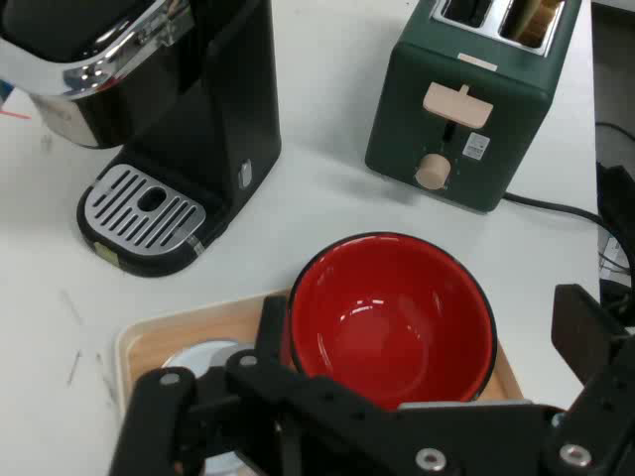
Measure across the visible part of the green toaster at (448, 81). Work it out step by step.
True size ≈ 12.3 cm
Edges: (389, 64), (546, 110)
Apparent size = √((546 - 389)² + (110 - 64)²) = 164 px
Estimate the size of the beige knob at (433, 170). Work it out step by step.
True size ≈ 3.1 cm
Edges: (426, 187), (440, 155)
Apparent size = √((440 - 426)² + (187 - 155)²) = 35 px
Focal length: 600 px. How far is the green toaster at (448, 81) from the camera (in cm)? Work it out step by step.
Distance = focal length × true size / apparent size = 600 × 12.3 / 164 = 45.0 cm
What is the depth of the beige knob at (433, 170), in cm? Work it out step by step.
Distance = focal length × true size / apparent size = 600 × 3.1 / 35 = 53.1 cm
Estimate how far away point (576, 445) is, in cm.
9.5
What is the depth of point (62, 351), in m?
0.48
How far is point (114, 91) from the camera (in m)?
0.34
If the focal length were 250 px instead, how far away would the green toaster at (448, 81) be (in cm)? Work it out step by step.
Distance = focal length × true size / apparent size = 250 × 12.3 / 164 = 18.8 cm
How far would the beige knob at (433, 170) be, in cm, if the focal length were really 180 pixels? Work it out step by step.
Distance = focal length × true size / apparent size = 180 × 3.1 / 35 = 15.9 cm
